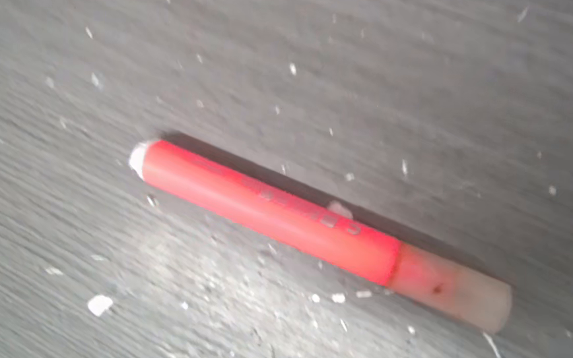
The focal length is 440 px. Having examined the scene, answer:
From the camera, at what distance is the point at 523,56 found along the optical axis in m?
0.137

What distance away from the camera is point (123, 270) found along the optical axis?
0.179 metres

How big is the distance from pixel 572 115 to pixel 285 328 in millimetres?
115

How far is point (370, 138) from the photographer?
0.151 metres

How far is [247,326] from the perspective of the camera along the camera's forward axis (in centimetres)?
16.6

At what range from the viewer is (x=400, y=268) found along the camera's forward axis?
0.139m

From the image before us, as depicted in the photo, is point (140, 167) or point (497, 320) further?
point (140, 167)

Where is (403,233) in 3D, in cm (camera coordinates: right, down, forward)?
(3.9, 1.8, 15.0)

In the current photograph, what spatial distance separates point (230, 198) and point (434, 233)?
0.070m

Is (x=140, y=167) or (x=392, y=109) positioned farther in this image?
(x=140, y=167)

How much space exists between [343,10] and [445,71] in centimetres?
3.9

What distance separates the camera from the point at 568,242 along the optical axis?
5.38 inches

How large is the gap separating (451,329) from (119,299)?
128 millimetres

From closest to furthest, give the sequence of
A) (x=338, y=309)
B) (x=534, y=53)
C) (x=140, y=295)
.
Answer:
(x=534, y=53), (x=338, y=309), (x=140, y=295)

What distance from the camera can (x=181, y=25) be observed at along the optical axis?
0.166 m

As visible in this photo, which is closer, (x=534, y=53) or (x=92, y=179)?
(x=534, y=53)

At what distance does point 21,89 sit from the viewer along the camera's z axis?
0.187 m

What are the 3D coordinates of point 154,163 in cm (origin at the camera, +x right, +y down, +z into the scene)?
(-4.8, -0.5, 16.1)

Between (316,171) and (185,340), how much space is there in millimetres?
81

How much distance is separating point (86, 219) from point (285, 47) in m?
0.103

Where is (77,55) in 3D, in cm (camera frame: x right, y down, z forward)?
(-8.3, -4.6, 17.9)

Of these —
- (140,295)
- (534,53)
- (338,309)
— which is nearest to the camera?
(534,53)

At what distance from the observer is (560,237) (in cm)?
13.7
